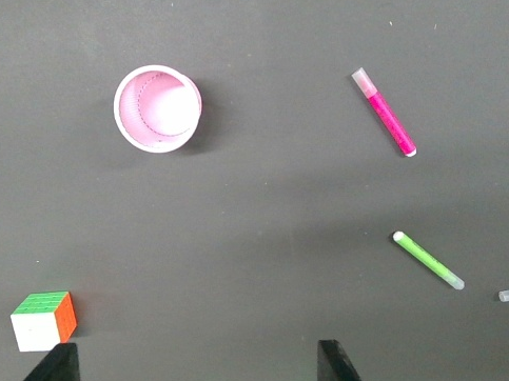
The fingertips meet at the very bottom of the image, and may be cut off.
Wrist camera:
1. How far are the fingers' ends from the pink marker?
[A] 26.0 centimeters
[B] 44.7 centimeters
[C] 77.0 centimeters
B
